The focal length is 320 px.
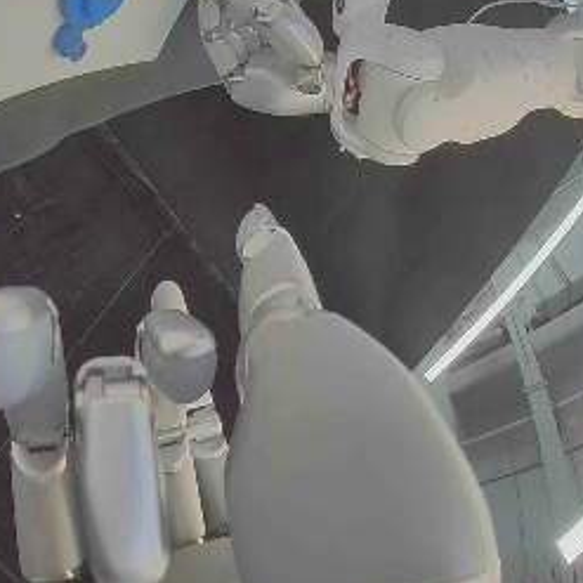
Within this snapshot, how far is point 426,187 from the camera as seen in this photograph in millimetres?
1067

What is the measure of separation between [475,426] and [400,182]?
2345 mm

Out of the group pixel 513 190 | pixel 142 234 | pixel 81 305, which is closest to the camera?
pixel 81 305

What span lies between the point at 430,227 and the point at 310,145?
19.89 inches

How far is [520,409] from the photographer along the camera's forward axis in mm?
2337

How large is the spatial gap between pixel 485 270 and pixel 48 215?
152.1 centimetres

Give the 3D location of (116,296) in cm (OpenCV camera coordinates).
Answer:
(-45.6, 0.0, 75.7)

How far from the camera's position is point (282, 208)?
1022mm

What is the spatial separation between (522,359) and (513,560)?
1318 mm

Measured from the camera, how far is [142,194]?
87.3 cm

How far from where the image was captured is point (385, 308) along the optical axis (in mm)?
1212

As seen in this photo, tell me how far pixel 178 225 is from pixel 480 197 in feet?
3.585

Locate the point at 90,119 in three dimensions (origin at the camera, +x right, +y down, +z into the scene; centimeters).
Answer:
(-22.6, -16.8, 30.7)

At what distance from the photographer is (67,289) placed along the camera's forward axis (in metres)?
0.662

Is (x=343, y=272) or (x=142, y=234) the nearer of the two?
(x=142, y=234)

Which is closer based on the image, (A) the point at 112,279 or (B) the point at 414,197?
(A) the point at 112,279

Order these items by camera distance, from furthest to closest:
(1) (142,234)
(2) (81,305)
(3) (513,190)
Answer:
(3) (513,190) > (1) (142,234) > (2) (81,305)

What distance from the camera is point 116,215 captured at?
806mm

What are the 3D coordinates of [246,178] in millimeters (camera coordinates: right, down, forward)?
(-135, -284, 971)

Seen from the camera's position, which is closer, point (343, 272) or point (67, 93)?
point (67, 93)

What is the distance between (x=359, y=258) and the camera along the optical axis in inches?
44.39

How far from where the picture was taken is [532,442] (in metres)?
2.209

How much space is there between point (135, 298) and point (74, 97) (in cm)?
60.8
